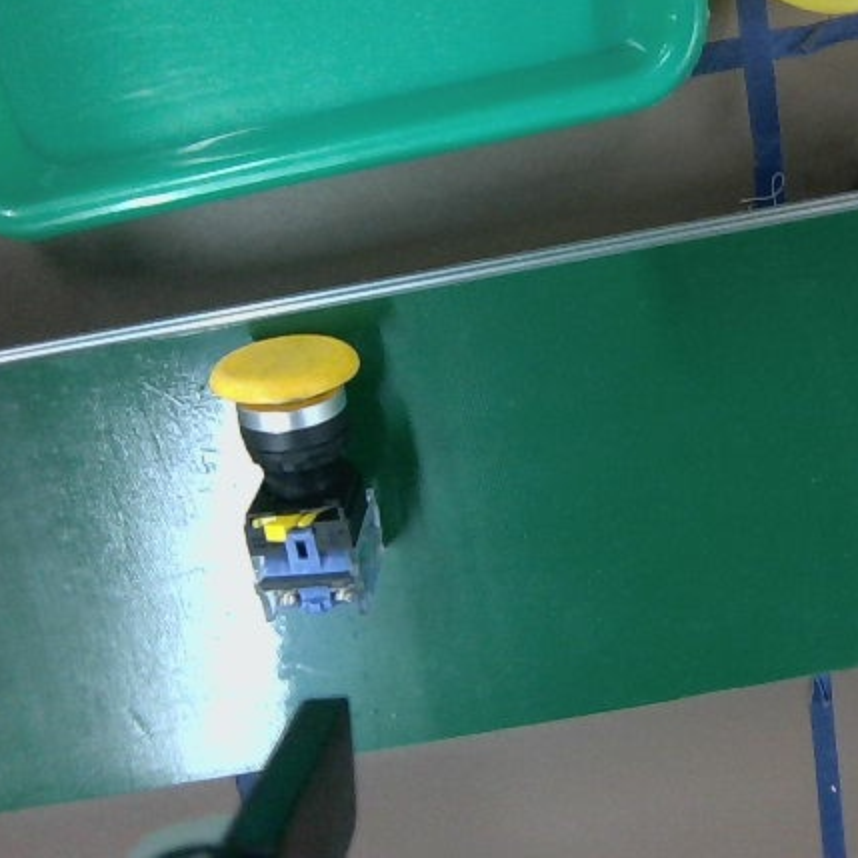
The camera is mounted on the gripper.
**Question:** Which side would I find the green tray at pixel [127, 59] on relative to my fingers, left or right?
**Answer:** left

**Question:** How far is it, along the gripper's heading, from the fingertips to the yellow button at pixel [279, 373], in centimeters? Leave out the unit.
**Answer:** 9.2

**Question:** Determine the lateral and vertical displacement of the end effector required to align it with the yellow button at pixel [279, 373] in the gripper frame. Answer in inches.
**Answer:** 3.4 left, 1.9 up

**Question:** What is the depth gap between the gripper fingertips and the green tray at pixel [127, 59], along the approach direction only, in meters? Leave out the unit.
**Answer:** 0.164

